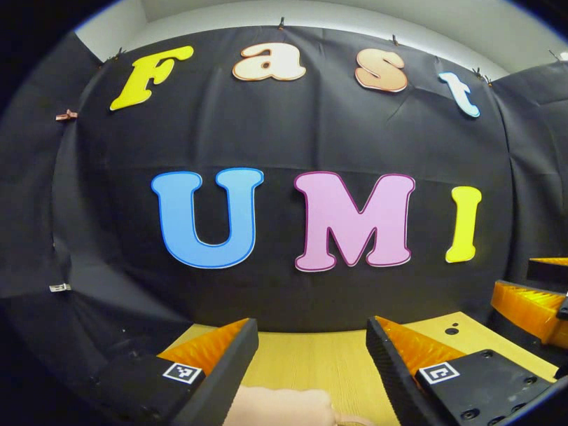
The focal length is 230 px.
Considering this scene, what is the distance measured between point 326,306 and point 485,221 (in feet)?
2.128

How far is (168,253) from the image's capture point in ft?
1.970

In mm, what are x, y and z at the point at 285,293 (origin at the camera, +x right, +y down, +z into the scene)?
(-2, 254, 602)

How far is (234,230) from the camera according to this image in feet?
1.894

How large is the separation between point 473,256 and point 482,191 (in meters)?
0.266

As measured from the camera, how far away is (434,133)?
57.3cm

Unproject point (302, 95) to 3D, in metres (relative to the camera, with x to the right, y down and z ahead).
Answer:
(0.039, -0.381, 0.569)

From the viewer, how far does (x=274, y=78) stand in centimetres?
56.9

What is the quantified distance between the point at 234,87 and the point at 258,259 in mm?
569

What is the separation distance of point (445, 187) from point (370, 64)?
0.538 meters

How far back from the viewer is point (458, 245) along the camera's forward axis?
1.888 ft

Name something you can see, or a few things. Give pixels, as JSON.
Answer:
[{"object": "light wood-grain desk", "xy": [314, 358]}]

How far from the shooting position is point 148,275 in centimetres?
61.0

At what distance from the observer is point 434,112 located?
572 mm

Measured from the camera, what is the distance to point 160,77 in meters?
0.585
